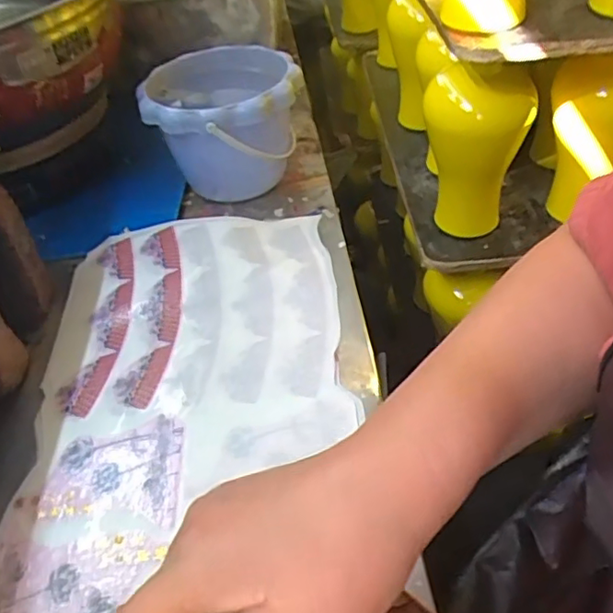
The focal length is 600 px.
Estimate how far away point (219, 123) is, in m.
0.566
